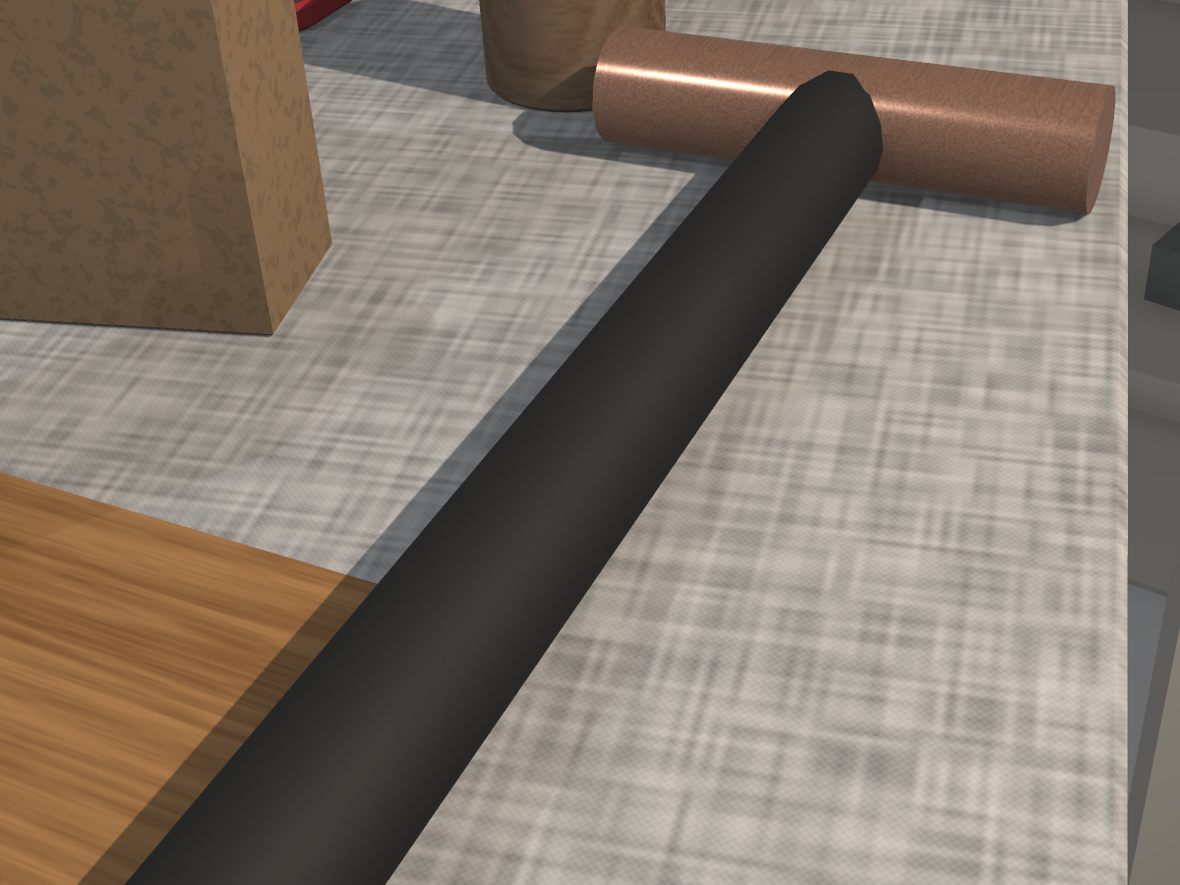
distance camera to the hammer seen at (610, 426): 26.0 cm.
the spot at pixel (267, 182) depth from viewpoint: 32.3 cm.
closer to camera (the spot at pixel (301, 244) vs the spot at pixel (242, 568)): The spot at pixel (242, 568).
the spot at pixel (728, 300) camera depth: 29.3 cm.
